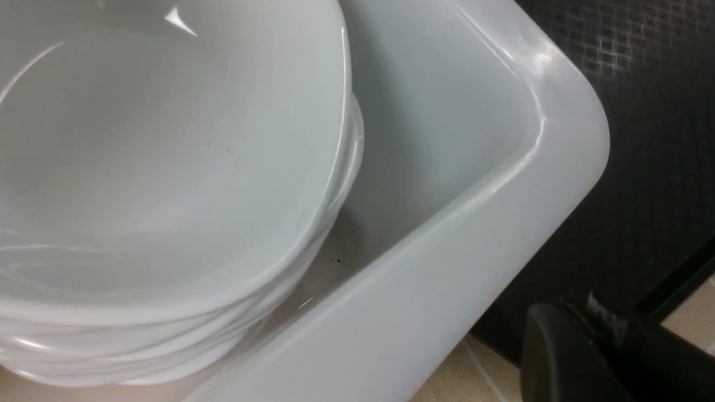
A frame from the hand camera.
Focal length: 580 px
Q1. What's the camera depth reading for the point at column 627, row 3 in cm?
A1. Approximately 38.4 centimeters

Q2. What's the depth of the point at column 684, row 100 in this frame in cm?
A2. Approximately 35.6 centimeters

Q3. From the point at column 496, row 100, how far is the point at column 454, row 237 in cm?
A3. Approximately 5.0 centimeters

Q4. camera to the point at column 580, row 47 distance pls
Answer in cm.
A4. Approximately 35.9 centimeters

Q5. Who is nearer to the camera, the point at column 454, row 237 or the point at column 496, row 100?
A5. The point at column 454, row 237

Q6. From the camera, how far is the point at column 336, row 249 in cm?
A6. Approximately 25.5 centimeters

Q7. How far off is the point at column 626, row 263 from whoever took this picture in cm?
A7. Approximately 29.8 centimeters

